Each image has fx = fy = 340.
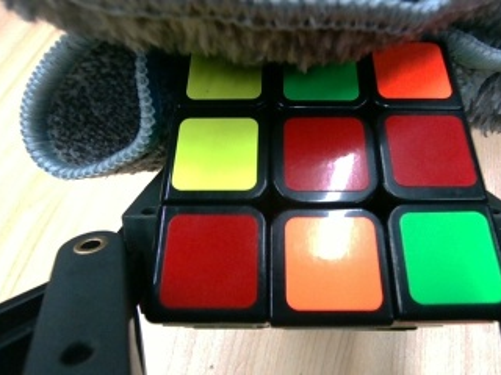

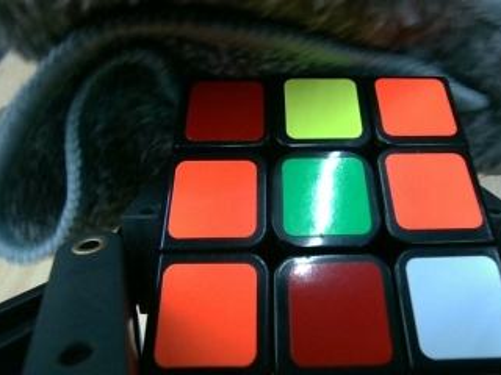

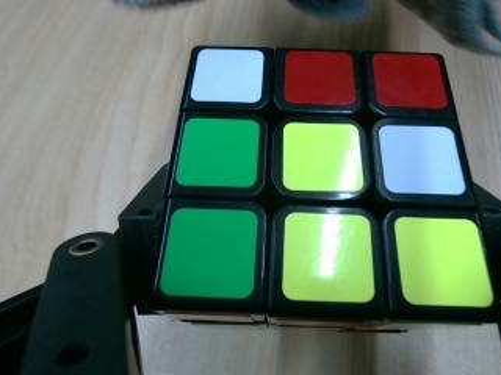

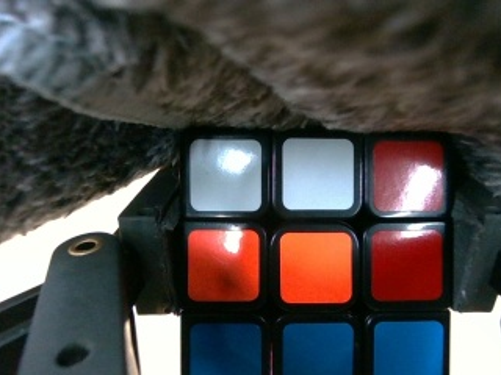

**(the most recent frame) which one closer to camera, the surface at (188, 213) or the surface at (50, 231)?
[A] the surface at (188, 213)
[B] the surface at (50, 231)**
A

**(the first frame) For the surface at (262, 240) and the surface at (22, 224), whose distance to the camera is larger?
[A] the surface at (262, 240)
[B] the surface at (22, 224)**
B

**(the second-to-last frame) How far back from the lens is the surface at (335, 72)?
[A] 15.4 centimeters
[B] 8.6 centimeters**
B

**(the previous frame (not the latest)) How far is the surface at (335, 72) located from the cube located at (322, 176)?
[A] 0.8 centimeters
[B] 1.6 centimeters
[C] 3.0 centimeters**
C

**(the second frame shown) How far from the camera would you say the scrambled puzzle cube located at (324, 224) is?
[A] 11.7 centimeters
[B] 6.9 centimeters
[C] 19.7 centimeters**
B

